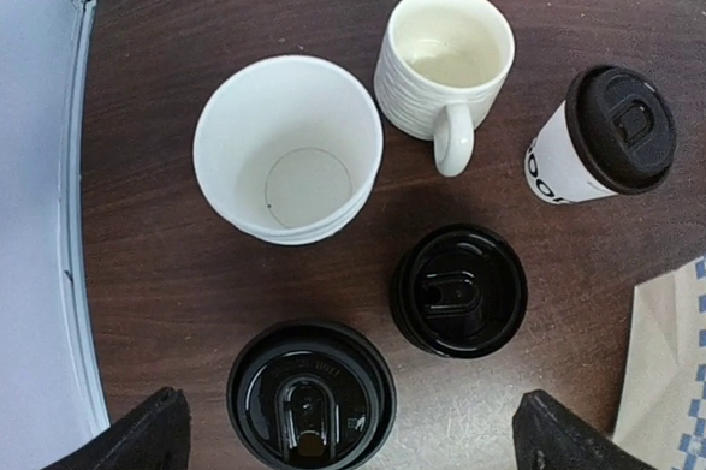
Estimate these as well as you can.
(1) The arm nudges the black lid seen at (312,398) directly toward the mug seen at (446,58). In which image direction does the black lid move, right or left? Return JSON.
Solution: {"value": "right"}
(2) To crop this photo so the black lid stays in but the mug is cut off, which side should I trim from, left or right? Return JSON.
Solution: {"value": "right"}
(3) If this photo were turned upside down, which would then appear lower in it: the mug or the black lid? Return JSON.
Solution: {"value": "the mug"}
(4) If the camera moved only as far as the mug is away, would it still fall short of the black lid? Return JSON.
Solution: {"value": "no"}
